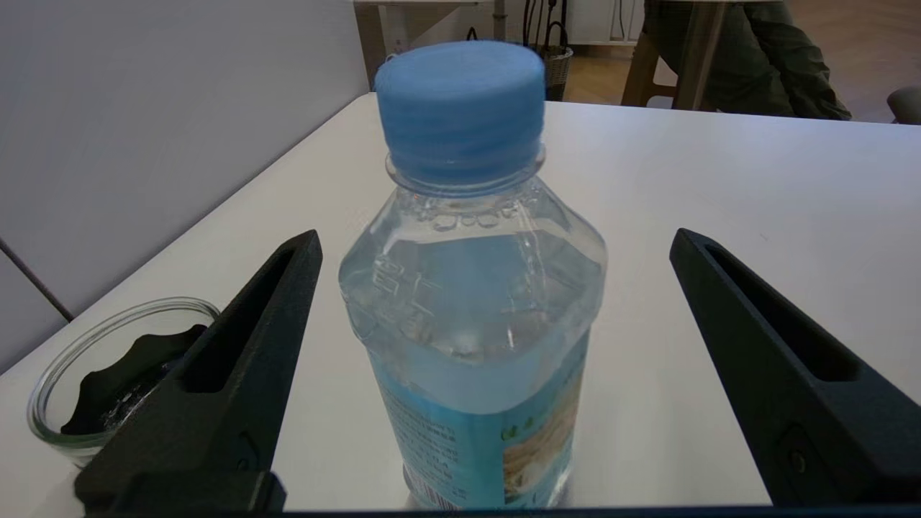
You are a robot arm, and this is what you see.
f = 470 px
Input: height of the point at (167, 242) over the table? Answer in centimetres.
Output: roughly 0.0 centimetres
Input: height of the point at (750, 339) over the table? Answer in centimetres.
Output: roughly 12.8 centimetres
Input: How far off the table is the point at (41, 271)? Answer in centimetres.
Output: roughly 3.6 centimetres
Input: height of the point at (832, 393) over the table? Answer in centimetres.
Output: roughly 13.5 centimetres
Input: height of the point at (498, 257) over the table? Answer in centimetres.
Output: roughly 14.0 centimetres
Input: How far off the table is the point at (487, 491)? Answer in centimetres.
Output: roughly 6.9 centimetres
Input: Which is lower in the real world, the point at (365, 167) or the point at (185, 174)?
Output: the point at (365, 167)
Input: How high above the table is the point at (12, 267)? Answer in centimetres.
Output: roughly 4.7 centimetres
